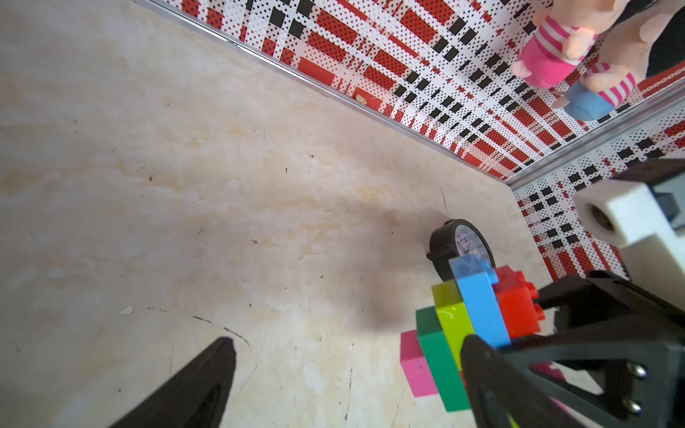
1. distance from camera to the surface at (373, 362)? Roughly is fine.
approximately 10 inches
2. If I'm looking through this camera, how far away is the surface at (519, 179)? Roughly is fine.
approximately 29 inches
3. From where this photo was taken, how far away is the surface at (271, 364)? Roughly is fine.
approximately 8 inches
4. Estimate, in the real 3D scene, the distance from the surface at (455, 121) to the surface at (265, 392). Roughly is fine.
approximately 24 inches
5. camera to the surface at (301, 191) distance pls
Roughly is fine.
approximately 12 inches
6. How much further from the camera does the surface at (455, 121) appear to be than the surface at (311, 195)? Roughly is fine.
approximately 11 inches
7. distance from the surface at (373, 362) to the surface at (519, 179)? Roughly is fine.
approximately 29 inches
